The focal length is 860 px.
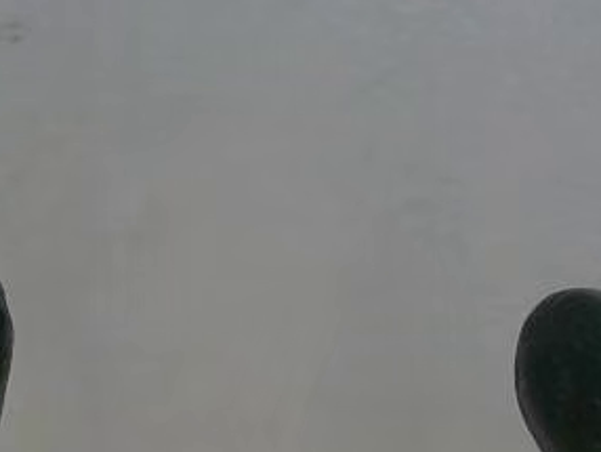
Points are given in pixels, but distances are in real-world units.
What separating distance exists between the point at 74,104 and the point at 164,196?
0.304 feet

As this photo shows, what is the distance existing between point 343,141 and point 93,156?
0.17 m

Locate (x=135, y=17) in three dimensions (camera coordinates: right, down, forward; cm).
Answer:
(-10.5, -13.1, 53.6)

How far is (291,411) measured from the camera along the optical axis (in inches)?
29.18

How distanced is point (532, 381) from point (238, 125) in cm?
49.6

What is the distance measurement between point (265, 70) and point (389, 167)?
0.12m

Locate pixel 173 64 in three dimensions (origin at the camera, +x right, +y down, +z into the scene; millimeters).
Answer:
(-84, -105, 555)

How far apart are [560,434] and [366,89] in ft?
1.66

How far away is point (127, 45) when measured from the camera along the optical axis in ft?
1.78

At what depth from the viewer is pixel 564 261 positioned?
27.61 inches

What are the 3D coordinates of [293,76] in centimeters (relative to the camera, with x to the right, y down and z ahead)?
(-0.6, -9.9, 57.5)

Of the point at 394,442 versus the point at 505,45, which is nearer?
the point at 505,45

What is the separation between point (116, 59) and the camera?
0.55m

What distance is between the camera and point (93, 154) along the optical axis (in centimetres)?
57.9

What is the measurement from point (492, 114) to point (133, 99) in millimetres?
252

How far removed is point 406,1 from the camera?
0.56m

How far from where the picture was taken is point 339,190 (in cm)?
62.8

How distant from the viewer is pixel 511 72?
1.986 feet

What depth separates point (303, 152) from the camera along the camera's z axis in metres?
0.61

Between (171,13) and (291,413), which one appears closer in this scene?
(171,13)
